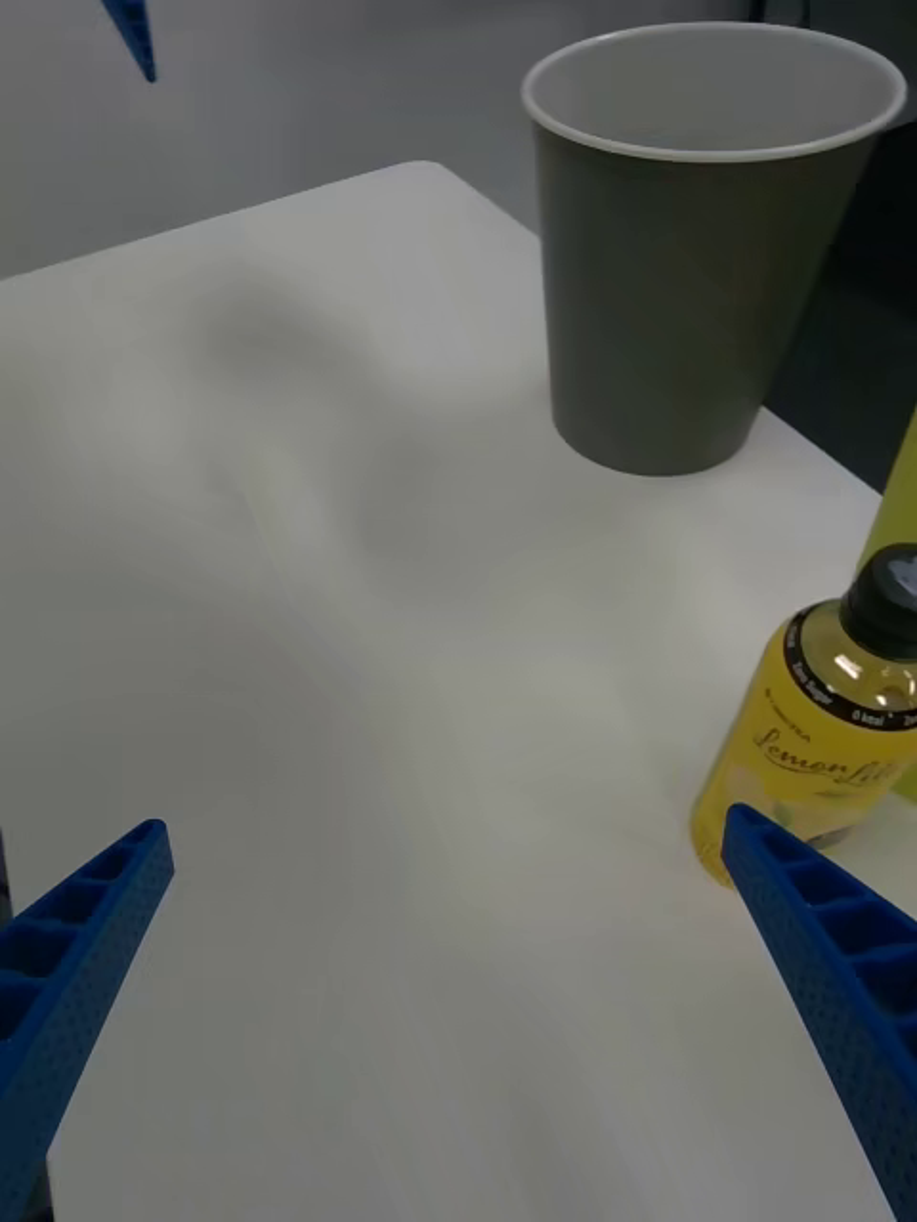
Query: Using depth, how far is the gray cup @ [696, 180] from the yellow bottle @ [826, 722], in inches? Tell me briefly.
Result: I get 11.1 in.
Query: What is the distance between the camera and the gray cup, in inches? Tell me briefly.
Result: Somewhere near 14.6 in.
